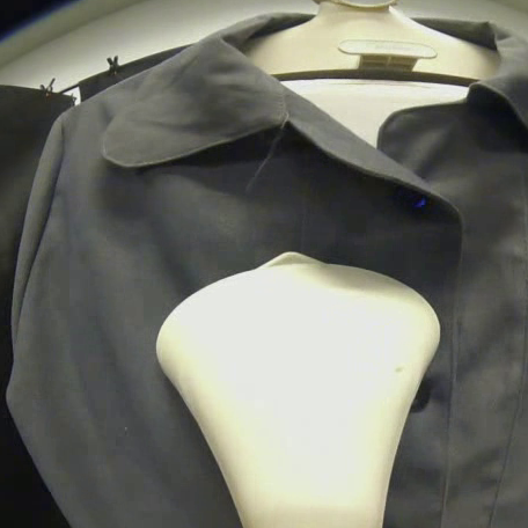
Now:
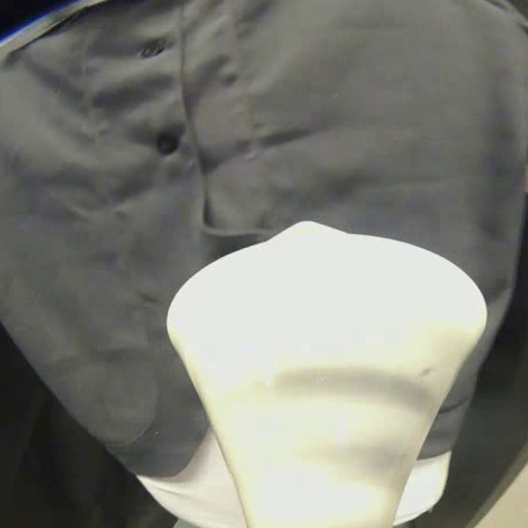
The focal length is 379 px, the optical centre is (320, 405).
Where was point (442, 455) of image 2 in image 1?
out of view
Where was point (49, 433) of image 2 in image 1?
out of view
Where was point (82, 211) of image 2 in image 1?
out of view
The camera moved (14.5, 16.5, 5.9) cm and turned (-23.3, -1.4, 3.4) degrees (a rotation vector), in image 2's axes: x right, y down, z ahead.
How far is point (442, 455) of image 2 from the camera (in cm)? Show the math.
Same point in image 1: out of view, so can't triangulate
Estimated depth ≈ 34.1 cm
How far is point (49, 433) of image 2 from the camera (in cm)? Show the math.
Same point in image 1: out of view, so can't triangulate
Estimated depth ≈ 87.7 cm
